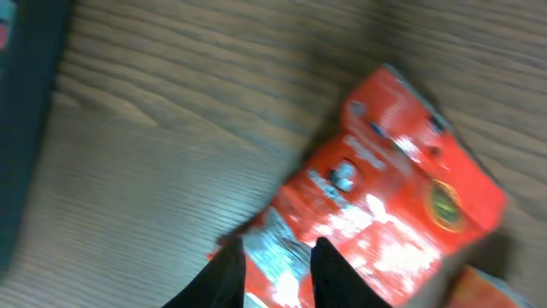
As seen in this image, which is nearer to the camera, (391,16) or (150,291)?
(391,16)

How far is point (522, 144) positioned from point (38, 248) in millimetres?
347

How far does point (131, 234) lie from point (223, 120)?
109 mm

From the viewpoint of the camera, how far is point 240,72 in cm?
18.5

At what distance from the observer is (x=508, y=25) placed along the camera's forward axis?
0.17m

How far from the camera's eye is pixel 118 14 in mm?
190

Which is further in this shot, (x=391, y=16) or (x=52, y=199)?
(x=52, y=199)

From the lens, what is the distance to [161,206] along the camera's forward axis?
19.8 centimetres

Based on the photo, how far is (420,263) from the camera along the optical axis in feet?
0.54

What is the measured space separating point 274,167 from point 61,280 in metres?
0.19

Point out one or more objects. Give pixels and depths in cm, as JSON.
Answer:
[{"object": "red snack pouch", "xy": [385, 197], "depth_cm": 15.8}]

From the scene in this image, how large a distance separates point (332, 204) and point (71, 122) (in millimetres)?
193

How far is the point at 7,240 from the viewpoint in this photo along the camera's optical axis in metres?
0.20

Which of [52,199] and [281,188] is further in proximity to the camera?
[52,199]

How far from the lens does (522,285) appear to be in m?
0.18

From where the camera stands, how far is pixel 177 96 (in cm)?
19.0

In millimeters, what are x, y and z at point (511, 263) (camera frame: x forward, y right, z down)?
(178, 153, 71)

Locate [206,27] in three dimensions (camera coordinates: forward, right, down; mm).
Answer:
(184, -46, -84)
